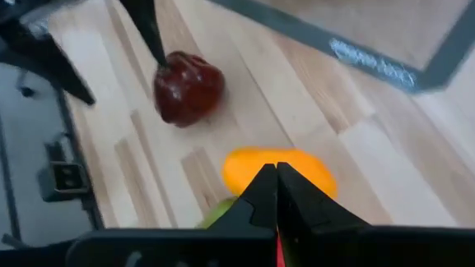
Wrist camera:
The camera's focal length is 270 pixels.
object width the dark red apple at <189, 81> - 7.2 cm
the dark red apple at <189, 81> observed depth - 27.3 cm
